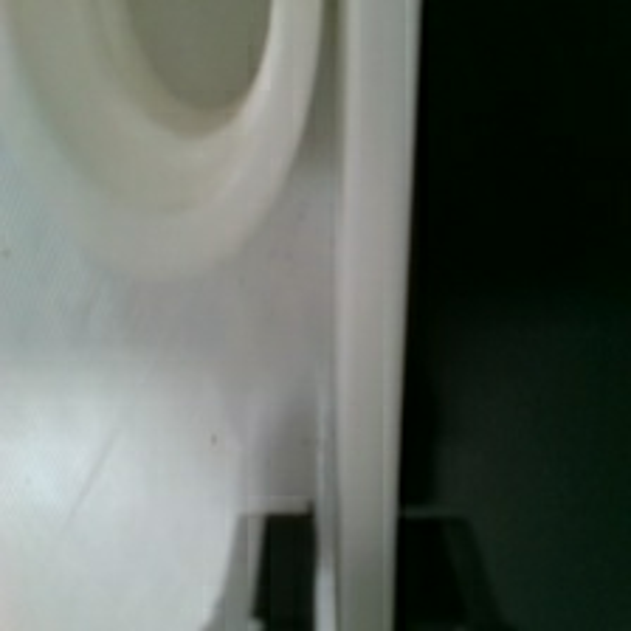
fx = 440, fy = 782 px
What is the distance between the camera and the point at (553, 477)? Around 8.2 cm.
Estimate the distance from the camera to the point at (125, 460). Estimated at 8.8 cm.
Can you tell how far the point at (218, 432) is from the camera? Around 8.7 cm.
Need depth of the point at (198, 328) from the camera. Somewhere near 8.2 cm.
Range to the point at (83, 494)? 9.0 cm from the camera.
